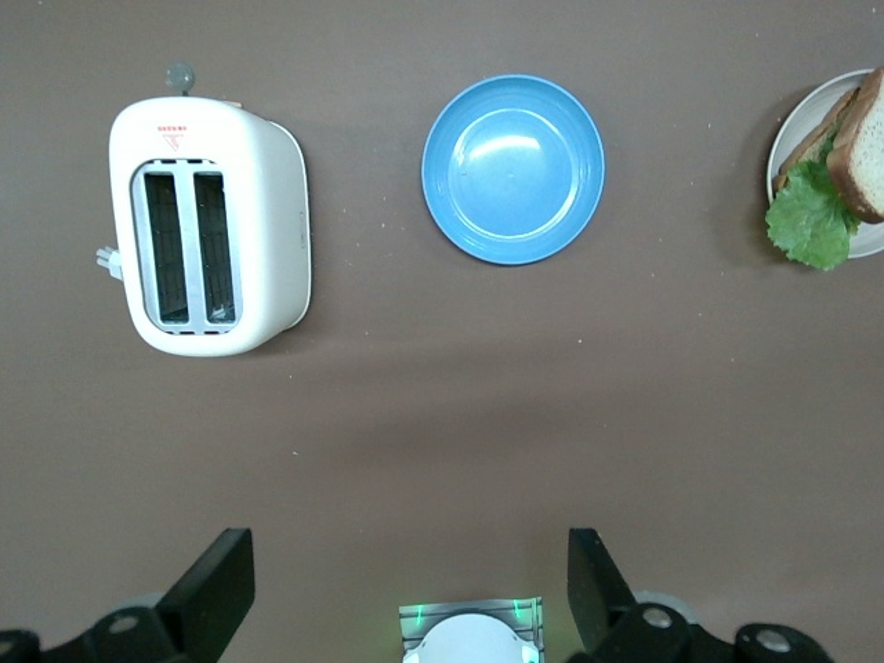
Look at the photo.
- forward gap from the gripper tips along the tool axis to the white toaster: 0.324 m
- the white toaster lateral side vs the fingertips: left
